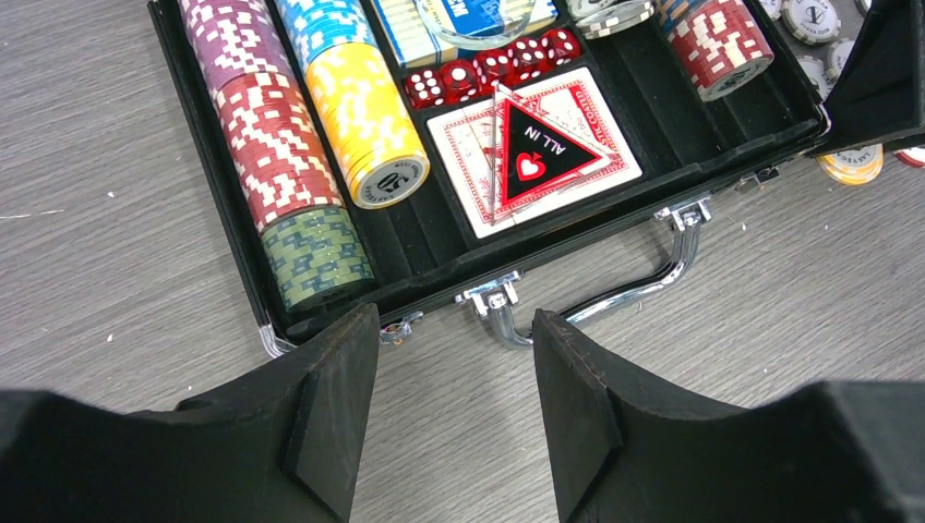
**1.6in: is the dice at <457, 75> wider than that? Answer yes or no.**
no

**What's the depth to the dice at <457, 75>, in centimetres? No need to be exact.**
24cm

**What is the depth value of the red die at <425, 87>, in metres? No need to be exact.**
0.23m

